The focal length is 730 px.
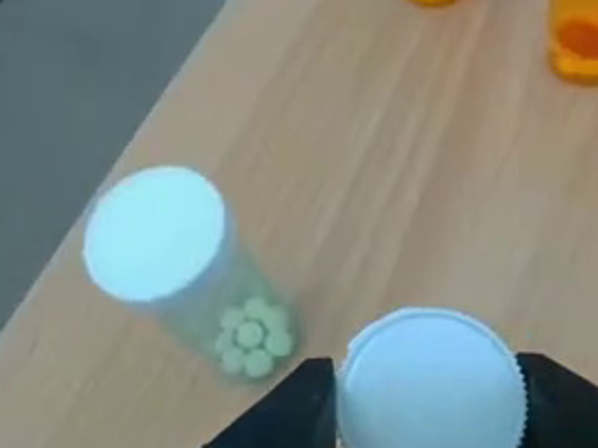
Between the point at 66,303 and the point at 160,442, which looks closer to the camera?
the point at 160,442

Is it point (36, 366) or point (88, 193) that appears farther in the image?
point (88, 193)

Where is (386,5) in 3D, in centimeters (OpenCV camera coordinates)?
(2.6, -6.4, 21.7)

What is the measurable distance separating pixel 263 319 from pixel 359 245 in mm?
33

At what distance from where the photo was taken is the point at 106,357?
0.610ft

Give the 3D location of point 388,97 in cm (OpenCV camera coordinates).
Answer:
(2.5, -3.5, 20.2)

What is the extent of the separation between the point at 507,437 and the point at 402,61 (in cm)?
13.7

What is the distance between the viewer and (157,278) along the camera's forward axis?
0.403 feet

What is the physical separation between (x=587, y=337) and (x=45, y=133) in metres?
1.499

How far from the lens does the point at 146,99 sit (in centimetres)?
150.8

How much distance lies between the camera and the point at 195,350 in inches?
6.43

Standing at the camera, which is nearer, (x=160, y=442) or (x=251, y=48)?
(x=160, y=442)

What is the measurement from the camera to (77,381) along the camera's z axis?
185mm

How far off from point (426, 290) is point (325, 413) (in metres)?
0.092

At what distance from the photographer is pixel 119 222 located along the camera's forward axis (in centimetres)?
12.9

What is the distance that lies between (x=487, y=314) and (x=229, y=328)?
0.061m

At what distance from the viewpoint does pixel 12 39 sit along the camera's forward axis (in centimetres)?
167.6

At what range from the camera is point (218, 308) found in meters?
0.137

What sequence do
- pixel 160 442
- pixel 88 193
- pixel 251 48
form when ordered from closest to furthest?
1. pixel 160 442
2. pixel 251 48
3. pixel 88 193

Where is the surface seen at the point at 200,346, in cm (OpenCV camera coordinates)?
(-2.1, 2.6, 15.6)

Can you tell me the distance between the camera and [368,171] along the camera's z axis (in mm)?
193

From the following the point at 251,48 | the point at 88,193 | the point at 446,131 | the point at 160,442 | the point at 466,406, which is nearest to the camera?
the point at 466,406
